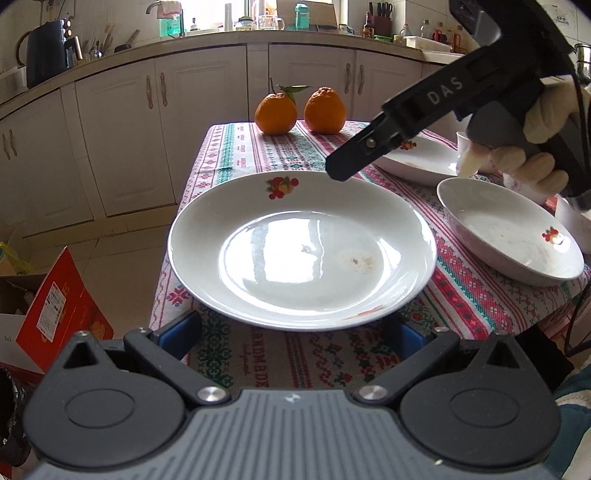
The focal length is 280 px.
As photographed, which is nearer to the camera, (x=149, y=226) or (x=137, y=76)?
(x=137, y=76)

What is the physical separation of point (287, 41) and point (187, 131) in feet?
1.81

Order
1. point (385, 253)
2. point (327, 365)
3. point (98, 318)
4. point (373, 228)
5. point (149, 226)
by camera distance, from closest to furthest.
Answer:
point (327, 365) < point (385, 253) < point (373, 228) < point (98, 318) < point (149, 226)

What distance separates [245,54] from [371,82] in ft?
1.88

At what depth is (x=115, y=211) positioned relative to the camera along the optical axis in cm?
111.5

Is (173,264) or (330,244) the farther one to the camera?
(330,244)

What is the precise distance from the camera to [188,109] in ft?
3.14

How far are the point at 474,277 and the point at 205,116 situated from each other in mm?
1105

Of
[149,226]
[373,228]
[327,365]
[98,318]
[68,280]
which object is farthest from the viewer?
[149,226]

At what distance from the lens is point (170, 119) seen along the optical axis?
3.138 ft

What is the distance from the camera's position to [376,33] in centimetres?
119.8

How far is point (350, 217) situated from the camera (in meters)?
0.23

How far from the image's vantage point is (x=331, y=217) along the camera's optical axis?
0.24m

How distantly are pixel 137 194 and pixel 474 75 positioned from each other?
4.266 ft

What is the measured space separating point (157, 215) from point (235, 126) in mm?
849

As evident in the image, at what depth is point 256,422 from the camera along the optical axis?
0.05 meters

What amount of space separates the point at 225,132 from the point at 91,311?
2.089 feet

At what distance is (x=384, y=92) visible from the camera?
1.09m

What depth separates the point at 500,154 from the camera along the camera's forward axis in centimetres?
13.4

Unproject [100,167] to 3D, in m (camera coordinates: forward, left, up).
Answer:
(0.968, 0.855, 0.360)

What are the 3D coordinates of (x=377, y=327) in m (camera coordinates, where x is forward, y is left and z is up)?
(0.151, -0.050, -0.046)

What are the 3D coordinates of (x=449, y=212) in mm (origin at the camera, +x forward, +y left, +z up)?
(198, -129, 29)

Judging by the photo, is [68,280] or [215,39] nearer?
[68,280]
